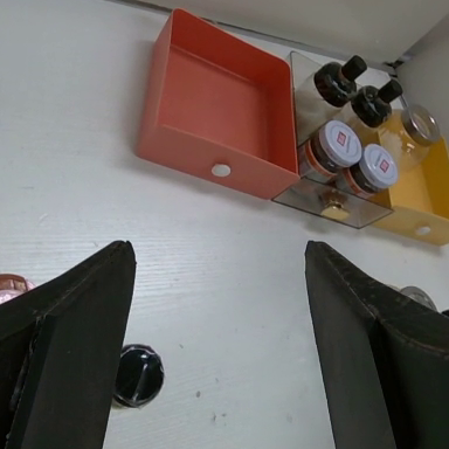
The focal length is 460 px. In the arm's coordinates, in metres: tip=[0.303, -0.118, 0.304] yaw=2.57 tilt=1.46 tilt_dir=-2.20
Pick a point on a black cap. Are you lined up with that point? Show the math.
Black cap: at (138, 382)
Where the gripper would land if lowered vertically: (40, 387)
Error right in the picture ≈ 0.045 m
Error up in the picture ≈ -0.008 m
Picture right, in the arm's axes = (cos(yaw), sin(yaw)) = (cos(2.57), sin(2.57)) = (-0.841, 0.541)
Picture up, in the arm's axes = (-sin(yaw), cos(yaw)) = (-0.541, -0.841)
Move = error right × picture right + error up × picture up = 0.045 × (-0.841, 0.541) + (-0.008) × (-0.541, -0.841) = (-0.034, 0.031) m
Target = tip + move = (0.303, -0.118) + (-0.034, 0.031) = (0.269, -0.087) m
Distance to move = √((-0.034)² + 0.031²) = 0.046 m
Lined up (within 0.02 m)? 0.046 ≥ 0.02, so no
